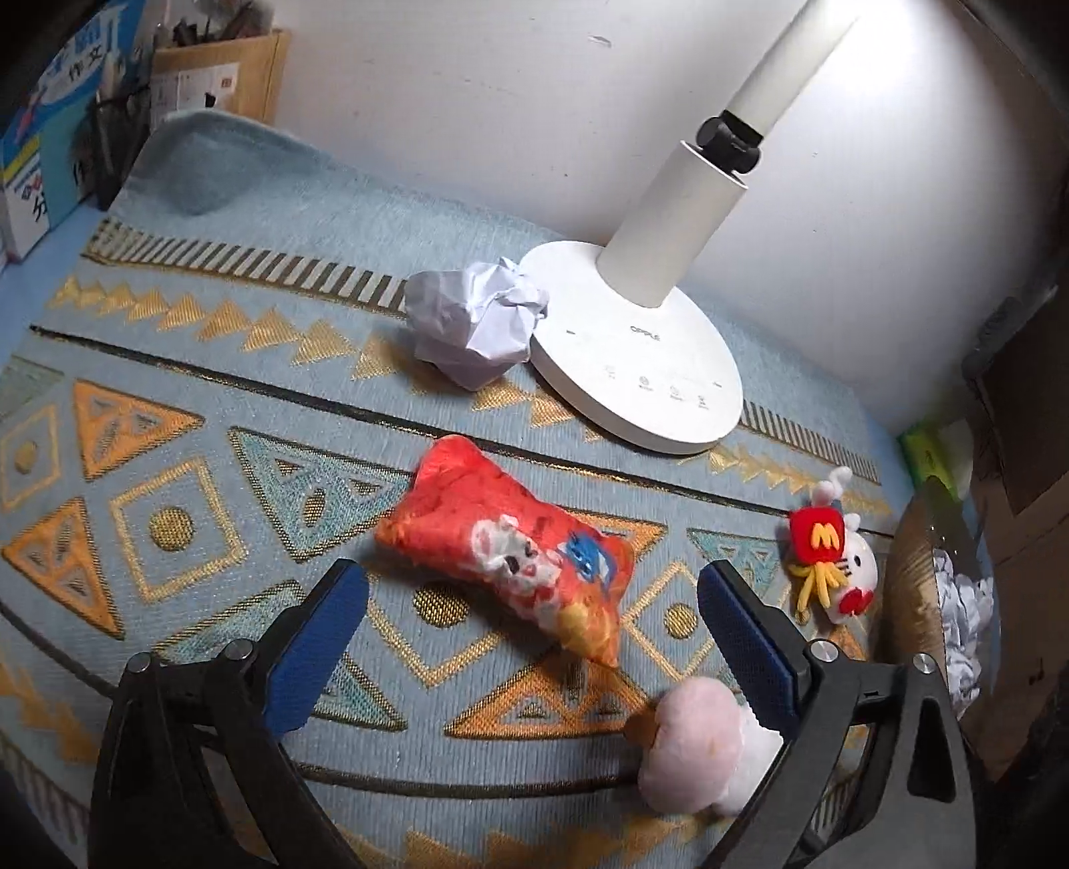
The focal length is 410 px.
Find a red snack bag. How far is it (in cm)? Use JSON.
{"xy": [515, 545], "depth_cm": 11.1}
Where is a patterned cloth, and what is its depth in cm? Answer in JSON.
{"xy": [201, 428], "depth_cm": 11.6}
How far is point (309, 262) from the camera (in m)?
0.17
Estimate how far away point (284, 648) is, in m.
0.06
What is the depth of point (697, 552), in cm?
17.5
